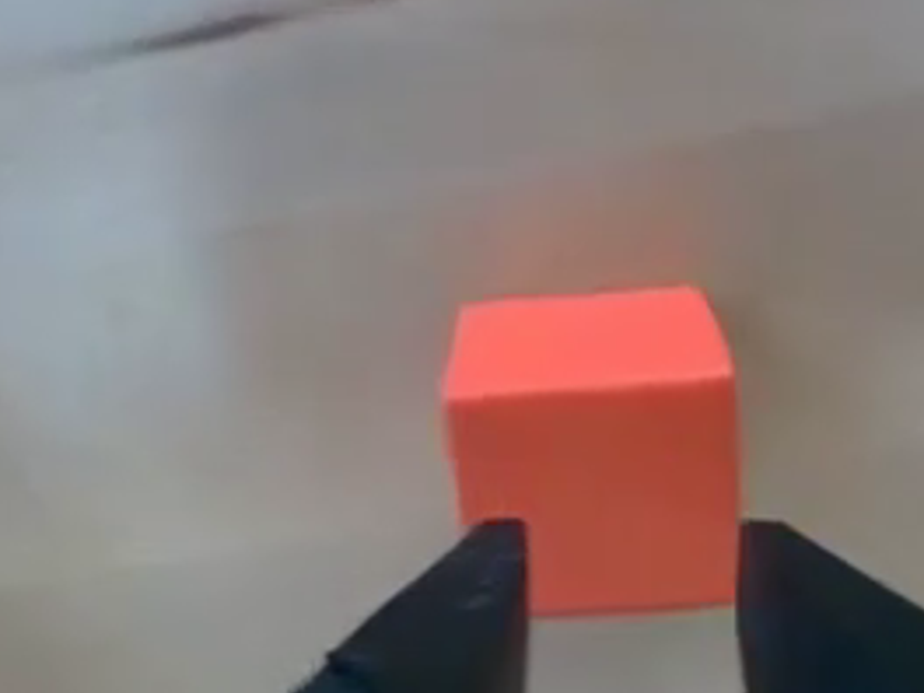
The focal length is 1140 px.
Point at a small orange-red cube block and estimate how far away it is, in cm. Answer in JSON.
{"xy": [589, 376], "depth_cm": 11.6}
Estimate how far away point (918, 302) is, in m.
0.143
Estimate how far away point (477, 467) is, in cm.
11.6
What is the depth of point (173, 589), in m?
0.159
